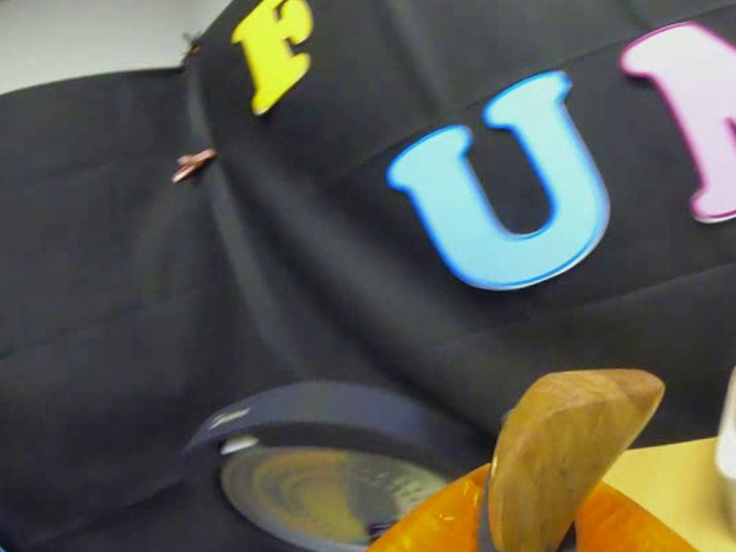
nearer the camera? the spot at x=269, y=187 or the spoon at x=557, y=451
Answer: spoon at x=557, y=451
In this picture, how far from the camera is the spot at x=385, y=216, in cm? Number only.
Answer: 71.7
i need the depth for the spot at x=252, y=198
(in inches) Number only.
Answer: 32.7
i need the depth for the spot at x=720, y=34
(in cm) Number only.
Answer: 32.4
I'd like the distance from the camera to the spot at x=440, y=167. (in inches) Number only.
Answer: 24.9
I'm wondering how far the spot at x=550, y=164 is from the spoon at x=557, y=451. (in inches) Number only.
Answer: 21.3
